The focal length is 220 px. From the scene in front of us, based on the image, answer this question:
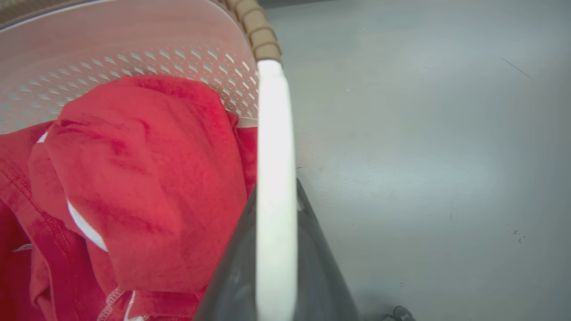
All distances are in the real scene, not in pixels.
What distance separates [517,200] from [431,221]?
10.7 centimetres

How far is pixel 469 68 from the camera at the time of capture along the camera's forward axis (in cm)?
32.0

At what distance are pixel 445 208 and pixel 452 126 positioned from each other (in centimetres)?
12.2

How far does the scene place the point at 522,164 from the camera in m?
0.27

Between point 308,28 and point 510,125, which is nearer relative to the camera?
point 510,125

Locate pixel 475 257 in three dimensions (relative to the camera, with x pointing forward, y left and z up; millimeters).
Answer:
(265, -236, -100)

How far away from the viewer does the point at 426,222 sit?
0.29 metres

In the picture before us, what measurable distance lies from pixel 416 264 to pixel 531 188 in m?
0.17

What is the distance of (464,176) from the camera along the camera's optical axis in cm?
29.1

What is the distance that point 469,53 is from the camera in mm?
322

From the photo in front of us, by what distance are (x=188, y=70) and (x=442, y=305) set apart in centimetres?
38.3

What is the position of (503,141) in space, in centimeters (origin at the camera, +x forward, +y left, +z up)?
(28.9, -29.8, 4.9)

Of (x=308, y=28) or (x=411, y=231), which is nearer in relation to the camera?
(x=411, y=231)

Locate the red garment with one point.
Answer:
(142,169)

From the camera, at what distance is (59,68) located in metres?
0.19

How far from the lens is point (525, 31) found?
0.30 m

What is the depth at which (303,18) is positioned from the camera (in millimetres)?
398
